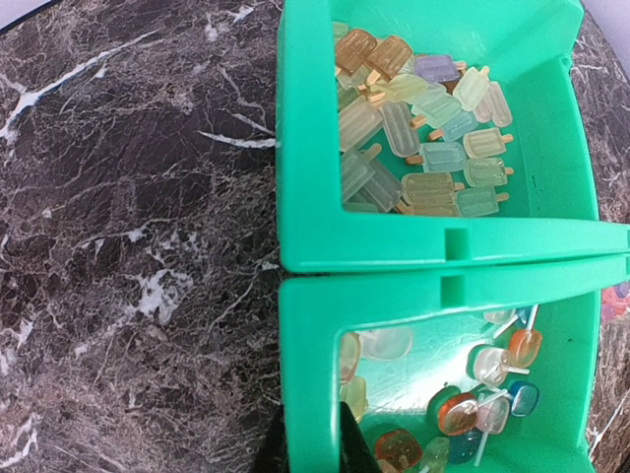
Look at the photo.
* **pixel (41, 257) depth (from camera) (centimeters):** 15.3
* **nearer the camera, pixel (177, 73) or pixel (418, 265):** pixel (418, 265)
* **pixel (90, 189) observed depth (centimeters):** 16.4
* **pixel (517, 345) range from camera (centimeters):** 14.9
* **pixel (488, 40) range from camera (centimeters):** 13.8
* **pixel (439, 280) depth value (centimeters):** 6.6
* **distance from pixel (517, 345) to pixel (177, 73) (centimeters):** 25.1
